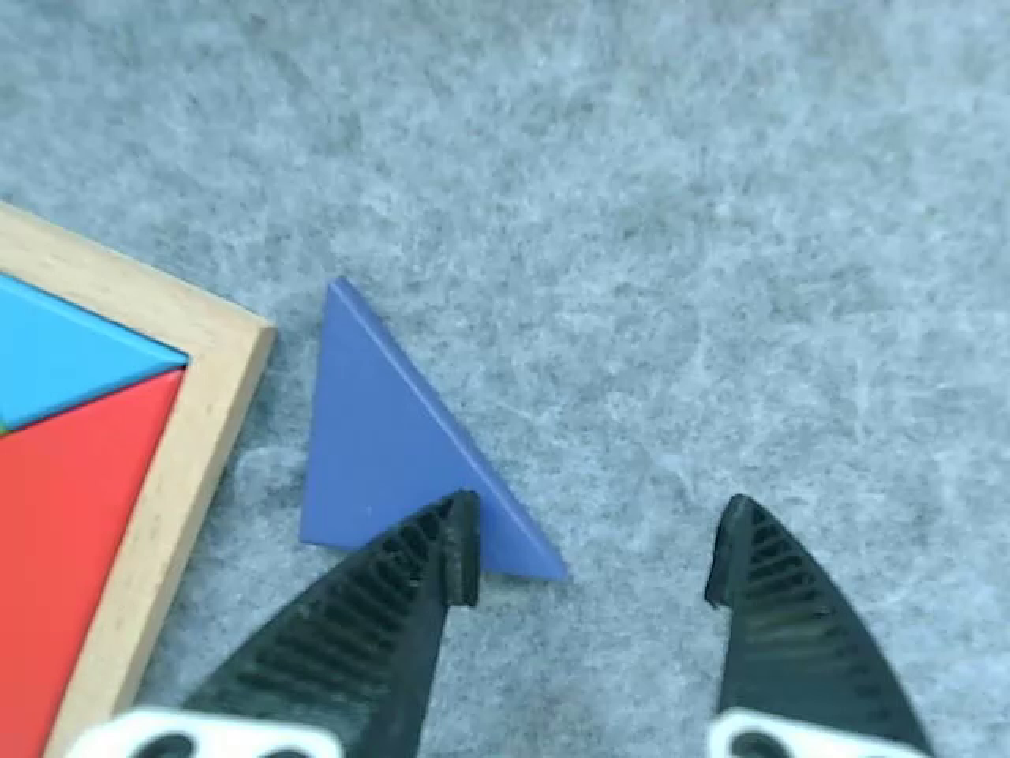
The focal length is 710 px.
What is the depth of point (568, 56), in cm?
12.2
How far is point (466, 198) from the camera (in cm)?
12.6
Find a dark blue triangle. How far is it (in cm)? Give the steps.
Position in the image: (381, 435)
Opposite edges: (305, 542), (458, 423)
Span in the image = √((458 − 305)² + (542 − 423)²) = 194 px
Actual span ≈ 3.6 cm
Depth = focal length × actual span / span in the image = 710 × 3.6 / 194 = 13.2 cm
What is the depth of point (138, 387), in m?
0.122
